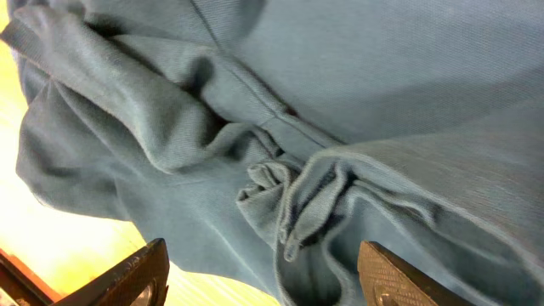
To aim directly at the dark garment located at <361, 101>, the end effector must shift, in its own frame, up.
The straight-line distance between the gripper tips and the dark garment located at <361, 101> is 107 millimeters.
